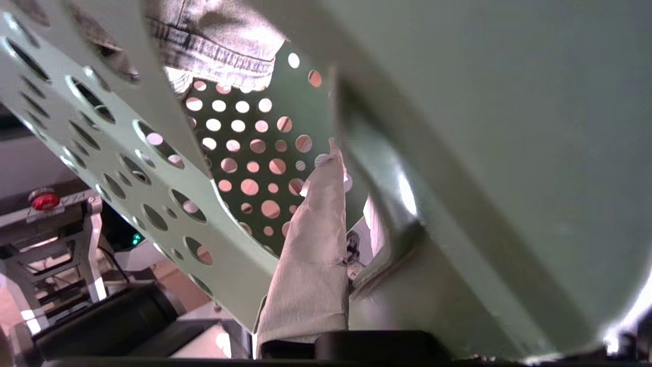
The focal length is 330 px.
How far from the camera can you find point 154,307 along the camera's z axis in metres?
0.459

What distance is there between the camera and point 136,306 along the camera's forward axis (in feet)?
1.473

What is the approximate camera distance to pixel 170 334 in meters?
0.432

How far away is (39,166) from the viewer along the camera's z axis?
39.4 centimetres
